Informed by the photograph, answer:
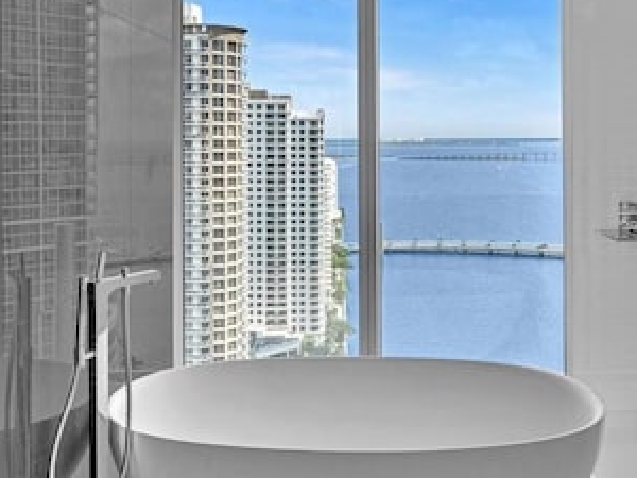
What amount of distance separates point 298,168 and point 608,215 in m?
1.47

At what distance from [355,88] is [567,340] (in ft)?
4.65

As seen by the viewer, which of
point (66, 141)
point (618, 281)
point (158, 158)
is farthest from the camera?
point (158, 158)

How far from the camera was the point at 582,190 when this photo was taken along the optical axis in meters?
3.82

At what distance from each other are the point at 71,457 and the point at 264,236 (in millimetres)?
1657

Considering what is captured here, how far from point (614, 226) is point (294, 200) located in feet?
5.07

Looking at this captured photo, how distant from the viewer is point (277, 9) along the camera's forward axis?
427 centimetres

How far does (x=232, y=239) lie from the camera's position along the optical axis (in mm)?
4397

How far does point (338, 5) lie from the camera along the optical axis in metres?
4.23

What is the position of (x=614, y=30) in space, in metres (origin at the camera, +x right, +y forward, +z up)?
(1.01, 3.24, 0.71)

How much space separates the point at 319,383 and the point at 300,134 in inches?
45.2

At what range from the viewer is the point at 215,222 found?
14.4ft

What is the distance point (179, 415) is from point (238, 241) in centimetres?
102

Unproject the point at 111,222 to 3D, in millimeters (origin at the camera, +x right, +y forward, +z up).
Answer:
(-671, 3232, 59)

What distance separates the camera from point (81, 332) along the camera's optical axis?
2.85 metres

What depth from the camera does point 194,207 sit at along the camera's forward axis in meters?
4.39

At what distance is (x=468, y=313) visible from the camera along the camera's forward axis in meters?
4.28

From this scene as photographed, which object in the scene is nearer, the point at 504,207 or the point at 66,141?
the point at 66,141

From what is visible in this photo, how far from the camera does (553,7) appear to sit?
4.11 meters

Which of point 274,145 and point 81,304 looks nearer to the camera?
point 81,304

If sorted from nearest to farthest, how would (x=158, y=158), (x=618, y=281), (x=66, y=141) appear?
(x=66, y=141) < (x=618, y=281) < (x=158, y=158)

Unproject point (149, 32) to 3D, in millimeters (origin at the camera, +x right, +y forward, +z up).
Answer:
(-635, 3676, 778)

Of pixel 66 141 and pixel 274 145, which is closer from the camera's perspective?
pixel 66 141
